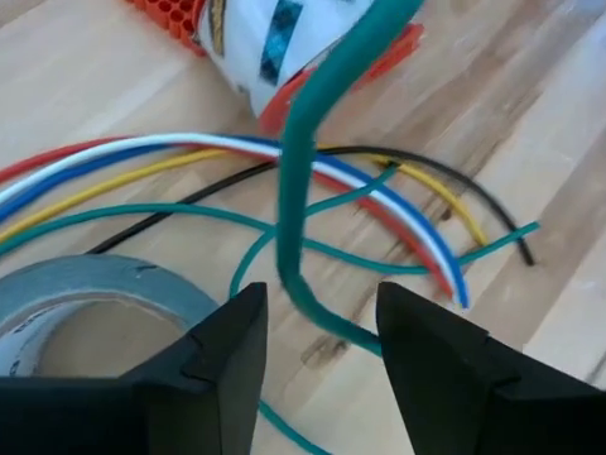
If I drew a straight line from pixel (392, 207) to pixel (386, 295), how long would it be in cm? Just the number. 15.0
Tell me if pixel (277, 20) is nearer to the camera than 11 cm. no
Let me know the depth of pixel (351, 100). (Unit: cm) Just the number. 25.6
